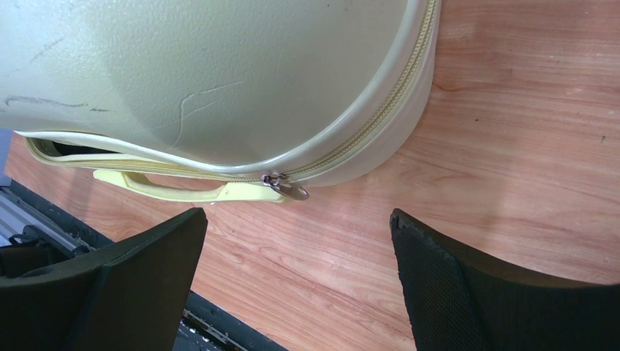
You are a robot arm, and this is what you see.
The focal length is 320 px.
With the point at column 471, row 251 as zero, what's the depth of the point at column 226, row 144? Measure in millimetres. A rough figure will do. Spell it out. Forty-two millimetres.
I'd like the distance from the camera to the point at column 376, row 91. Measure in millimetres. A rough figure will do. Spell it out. One hundred thirty-eight millimetres.
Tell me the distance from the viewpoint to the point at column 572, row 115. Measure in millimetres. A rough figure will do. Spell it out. Two hundred millimetres.
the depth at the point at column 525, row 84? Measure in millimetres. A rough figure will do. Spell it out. Two hundred fourteen millimetres.
